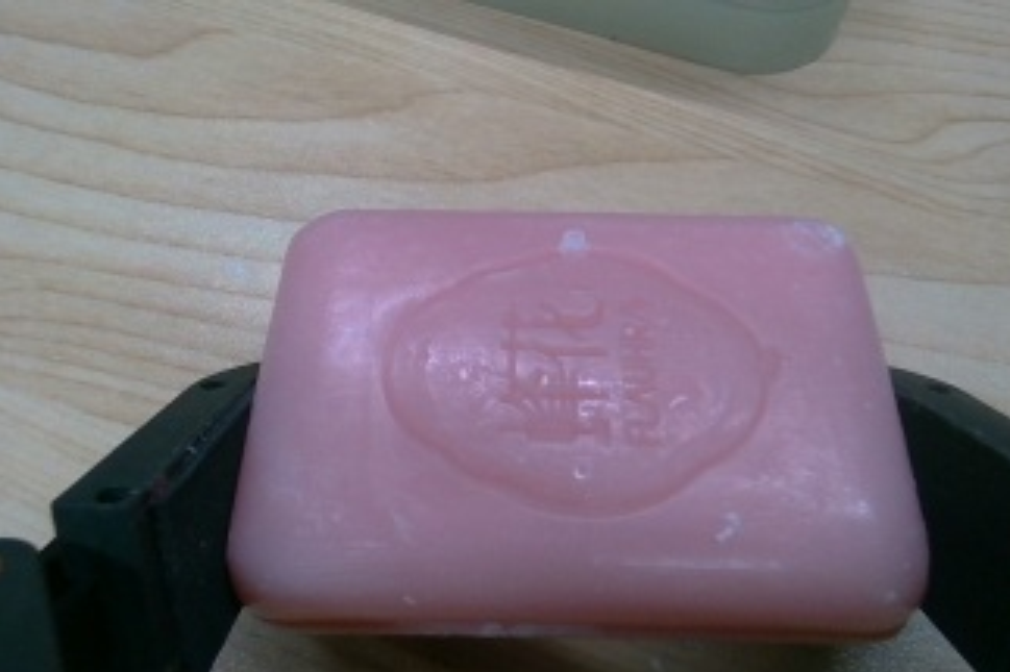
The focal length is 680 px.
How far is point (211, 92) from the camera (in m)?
0.136
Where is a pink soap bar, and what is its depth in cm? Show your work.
Position in the image: (576, 429)
Endpoints: (250, 420), (897, 431)
Size in pixels = √((897 − 250)² + (431 − 420)²) = 647 px
True size ≈ 7.0 cm
Distance = focal length × true size ÷ size in pixels = 680 × 7.0 ÷ 647 = 7.4 cm
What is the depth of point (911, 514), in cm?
6.8
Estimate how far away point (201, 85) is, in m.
0.137
